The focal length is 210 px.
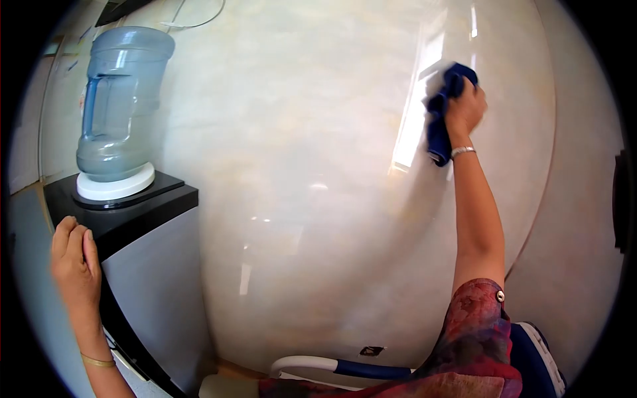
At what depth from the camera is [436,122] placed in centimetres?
31.2

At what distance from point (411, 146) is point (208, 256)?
21.49 inches

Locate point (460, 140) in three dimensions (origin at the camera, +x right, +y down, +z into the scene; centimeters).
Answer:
(24.8, -10.5, 28.4)

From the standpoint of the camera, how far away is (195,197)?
1.199ft

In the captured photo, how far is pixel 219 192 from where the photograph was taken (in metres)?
0.418

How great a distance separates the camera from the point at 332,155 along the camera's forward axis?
37.4cm

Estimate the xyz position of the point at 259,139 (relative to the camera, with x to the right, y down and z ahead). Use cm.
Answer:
(-11.6, -12.1, 37.8)

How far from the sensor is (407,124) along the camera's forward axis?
345 mm

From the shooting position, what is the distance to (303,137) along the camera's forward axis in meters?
0.371

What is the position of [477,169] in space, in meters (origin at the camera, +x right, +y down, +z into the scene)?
(0.248, -0.049, 0.246)

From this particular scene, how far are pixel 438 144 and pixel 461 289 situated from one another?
0.832ft

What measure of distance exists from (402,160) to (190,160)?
45.9cm

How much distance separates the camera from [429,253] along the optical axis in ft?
1.401

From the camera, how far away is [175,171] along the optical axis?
0.404m

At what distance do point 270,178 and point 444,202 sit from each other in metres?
0.376

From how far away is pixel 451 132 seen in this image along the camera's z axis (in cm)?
29.2
